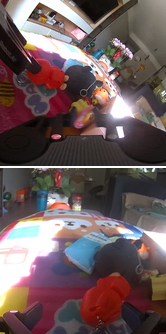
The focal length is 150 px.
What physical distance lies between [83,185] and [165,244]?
3811mm

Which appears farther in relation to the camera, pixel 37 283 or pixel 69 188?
pixel 69 188

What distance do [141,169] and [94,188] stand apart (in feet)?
6.634

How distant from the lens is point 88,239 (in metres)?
0.319

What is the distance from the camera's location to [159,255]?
0.899 feet

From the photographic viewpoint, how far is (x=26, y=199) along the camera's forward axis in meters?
4.043

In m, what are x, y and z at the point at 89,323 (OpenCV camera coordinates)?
(0.008, 0.083, 0.159)

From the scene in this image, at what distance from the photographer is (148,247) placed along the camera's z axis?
307mm

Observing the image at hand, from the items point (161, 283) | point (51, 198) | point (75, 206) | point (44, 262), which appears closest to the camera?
point (161, 283)

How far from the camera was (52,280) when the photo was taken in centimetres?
25.5

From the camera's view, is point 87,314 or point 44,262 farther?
point 44,262

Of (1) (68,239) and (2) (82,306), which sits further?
(1) (68,239)

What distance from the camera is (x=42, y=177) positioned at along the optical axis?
1276 millimetres

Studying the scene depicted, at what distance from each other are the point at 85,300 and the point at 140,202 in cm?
215.2

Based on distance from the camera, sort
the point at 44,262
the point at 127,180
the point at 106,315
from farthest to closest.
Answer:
the point at 127,180
the point at 44,262
the point at 106,315

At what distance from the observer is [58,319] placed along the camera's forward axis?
0.178m

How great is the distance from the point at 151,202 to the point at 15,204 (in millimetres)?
3105

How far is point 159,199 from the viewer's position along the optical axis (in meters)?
2.111

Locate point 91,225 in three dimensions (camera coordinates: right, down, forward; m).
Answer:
(0.030, -0.092, 0.532)

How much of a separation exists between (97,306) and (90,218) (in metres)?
0.472

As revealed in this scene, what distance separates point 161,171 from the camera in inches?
86.58

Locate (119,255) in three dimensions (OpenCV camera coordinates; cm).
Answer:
(5.9, 0.7, 23.8)

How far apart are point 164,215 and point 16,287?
5.708 ft
